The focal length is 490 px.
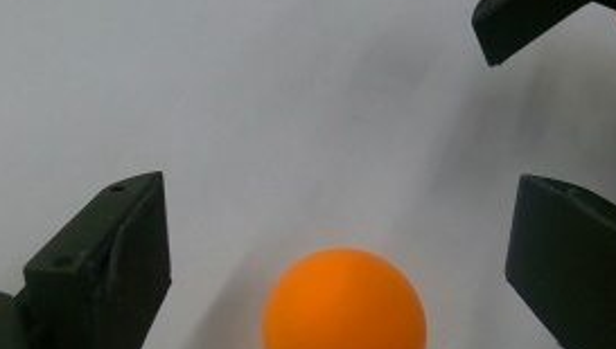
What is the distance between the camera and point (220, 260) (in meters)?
0.15

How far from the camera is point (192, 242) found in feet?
0.49

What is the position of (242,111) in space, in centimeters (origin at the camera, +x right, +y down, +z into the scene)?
(-2.5, -2.4, 19.0)

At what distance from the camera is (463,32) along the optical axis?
0.25 metres

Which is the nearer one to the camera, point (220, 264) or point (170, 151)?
point (220, 264)

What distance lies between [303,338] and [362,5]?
0.19 m

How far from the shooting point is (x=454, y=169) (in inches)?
7.57

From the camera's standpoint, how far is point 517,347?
0.490 ft

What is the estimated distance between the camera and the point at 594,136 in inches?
8.75

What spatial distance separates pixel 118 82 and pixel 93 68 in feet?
0.04

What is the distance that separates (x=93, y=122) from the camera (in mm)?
172

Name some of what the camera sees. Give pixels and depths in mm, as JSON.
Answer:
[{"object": "orange ball", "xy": [346, 332], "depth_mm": 105}]

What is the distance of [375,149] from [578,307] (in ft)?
0.38

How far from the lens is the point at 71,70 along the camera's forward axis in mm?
186

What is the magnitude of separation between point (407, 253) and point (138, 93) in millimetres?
115

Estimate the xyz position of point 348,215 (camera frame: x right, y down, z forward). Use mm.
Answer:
(14, 14, 169)

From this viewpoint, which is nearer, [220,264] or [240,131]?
[220,264]

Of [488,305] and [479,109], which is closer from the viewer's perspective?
[488,305]
